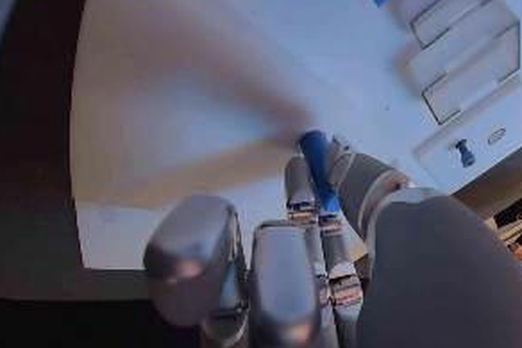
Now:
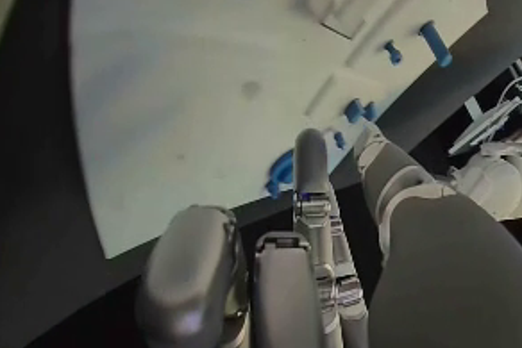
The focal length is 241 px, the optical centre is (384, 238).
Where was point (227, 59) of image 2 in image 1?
[300, 93]
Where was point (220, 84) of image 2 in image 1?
[280, 122]
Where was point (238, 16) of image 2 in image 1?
[332, 42]
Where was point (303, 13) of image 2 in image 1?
[399, 76]
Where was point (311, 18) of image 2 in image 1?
[407, 86]
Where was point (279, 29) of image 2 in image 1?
[368, 83]
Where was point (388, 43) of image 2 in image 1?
[461, 142]
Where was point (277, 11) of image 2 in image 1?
[375, 60]
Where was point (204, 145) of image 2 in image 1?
[237, 190]
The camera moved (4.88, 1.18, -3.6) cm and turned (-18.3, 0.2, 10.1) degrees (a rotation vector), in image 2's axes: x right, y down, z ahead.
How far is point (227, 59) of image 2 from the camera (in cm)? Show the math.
Same point in image 1: (300, 93)
Lens distortion: too large to triangulate
Estimated depth ≈ 12.8 cm
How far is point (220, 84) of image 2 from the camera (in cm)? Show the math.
Same point in image 1: (280, 122)
Lens distortion: too large to triangulate
Estimated depth ≈ 14.0 cm
